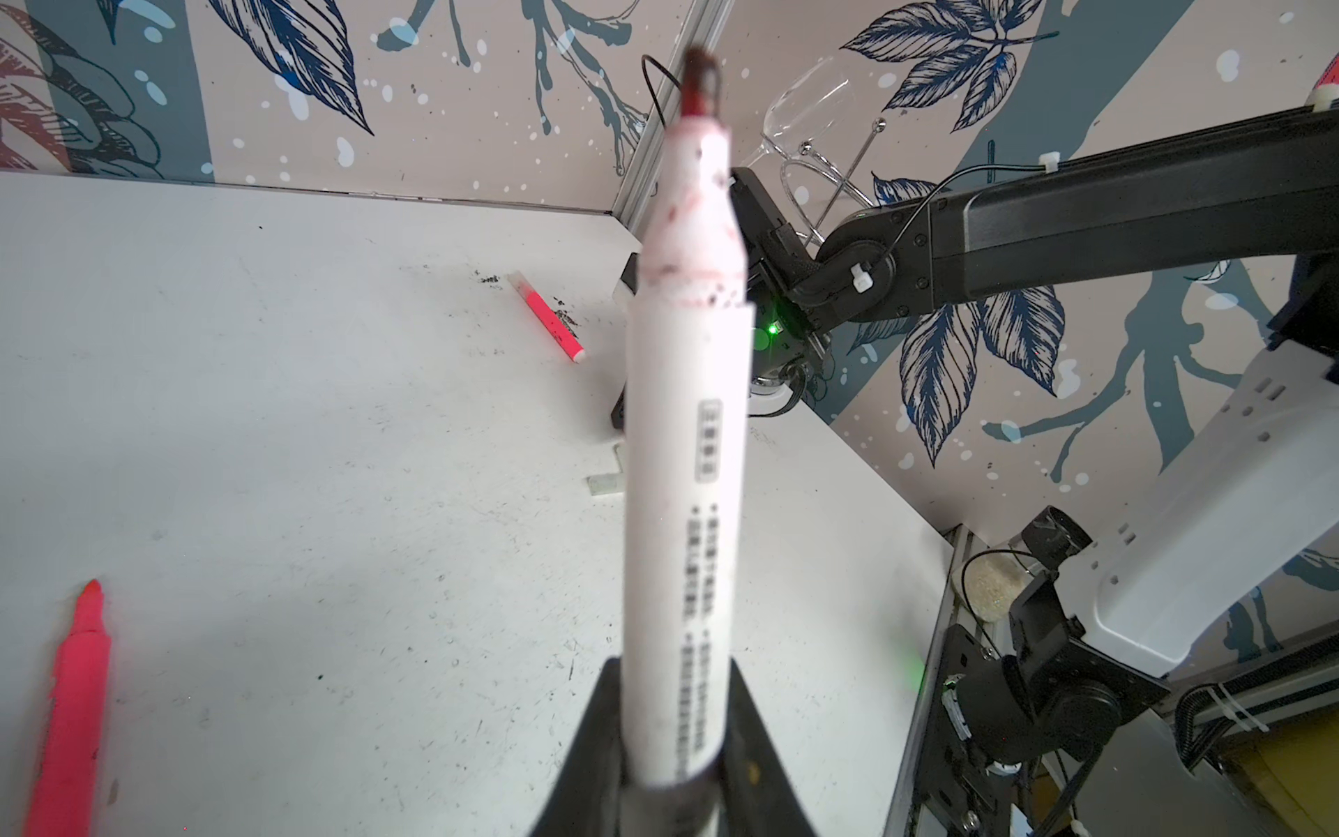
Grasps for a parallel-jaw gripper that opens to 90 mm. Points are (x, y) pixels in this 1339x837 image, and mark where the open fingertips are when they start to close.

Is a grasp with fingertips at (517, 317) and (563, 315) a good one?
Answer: Yes

